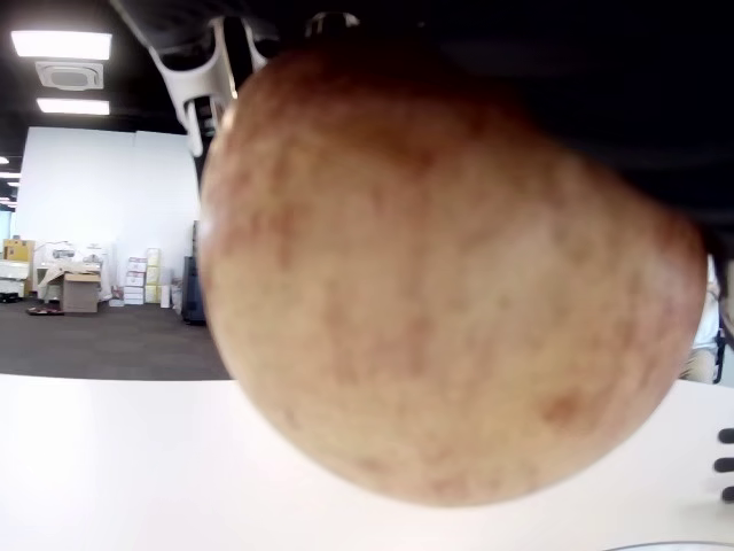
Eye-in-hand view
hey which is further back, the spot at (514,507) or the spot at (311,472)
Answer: spot at (311,472)
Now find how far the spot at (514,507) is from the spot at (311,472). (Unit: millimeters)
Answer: 153
